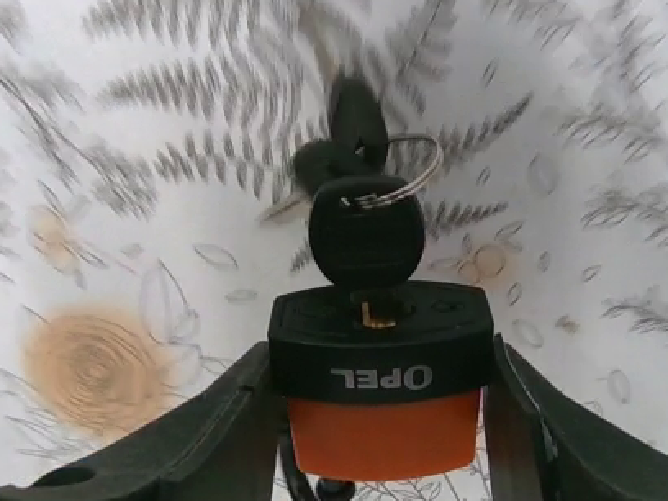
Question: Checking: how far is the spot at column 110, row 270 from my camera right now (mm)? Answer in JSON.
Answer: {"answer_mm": 191}

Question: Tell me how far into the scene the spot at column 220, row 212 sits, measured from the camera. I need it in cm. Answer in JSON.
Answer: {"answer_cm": 18.0}

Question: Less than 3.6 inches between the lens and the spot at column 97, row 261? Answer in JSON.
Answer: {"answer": false}

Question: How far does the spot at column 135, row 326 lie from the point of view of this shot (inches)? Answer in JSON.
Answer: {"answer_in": 7.7}

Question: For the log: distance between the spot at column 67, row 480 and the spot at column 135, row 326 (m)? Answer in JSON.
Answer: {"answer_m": 0.125}

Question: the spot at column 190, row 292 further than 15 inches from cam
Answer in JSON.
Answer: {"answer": false}

